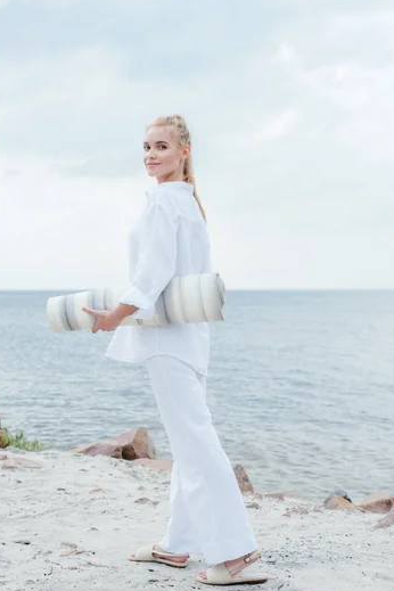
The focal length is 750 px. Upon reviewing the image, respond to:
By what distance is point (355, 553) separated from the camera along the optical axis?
4468 mm

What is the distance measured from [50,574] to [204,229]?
6.26 feet

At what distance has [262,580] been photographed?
3722mm

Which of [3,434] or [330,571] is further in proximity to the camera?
[3,434]

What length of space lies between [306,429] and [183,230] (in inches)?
464

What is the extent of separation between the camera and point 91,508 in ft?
17.7

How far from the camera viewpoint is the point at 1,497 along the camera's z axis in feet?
18.2

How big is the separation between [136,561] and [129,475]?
2.91 metres

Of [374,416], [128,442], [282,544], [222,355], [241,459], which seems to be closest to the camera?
[282,544]

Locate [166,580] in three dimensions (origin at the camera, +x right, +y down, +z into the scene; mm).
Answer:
(-150, 1419, 3750)

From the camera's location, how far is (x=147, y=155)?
3801 mm

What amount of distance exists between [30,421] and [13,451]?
7003 mm

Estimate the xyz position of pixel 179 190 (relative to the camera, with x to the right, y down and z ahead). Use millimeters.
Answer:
(-88, -520, 3728)

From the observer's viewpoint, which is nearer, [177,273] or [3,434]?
[177,273]

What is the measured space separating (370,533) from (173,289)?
2.56 m

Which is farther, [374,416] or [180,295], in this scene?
[374,416]

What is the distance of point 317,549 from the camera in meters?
4.50

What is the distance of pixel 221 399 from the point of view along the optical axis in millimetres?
19248

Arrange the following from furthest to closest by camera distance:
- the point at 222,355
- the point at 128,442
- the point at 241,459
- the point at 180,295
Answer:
the point at 222,355 > the point at 241,459 > the point at 128,442 > the point at 180,295

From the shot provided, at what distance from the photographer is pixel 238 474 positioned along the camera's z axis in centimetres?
800

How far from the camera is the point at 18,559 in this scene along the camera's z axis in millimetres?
4068

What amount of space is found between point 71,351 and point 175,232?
34176 mm

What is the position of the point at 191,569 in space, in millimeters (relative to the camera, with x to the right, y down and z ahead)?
(-27, 1436, 3937)
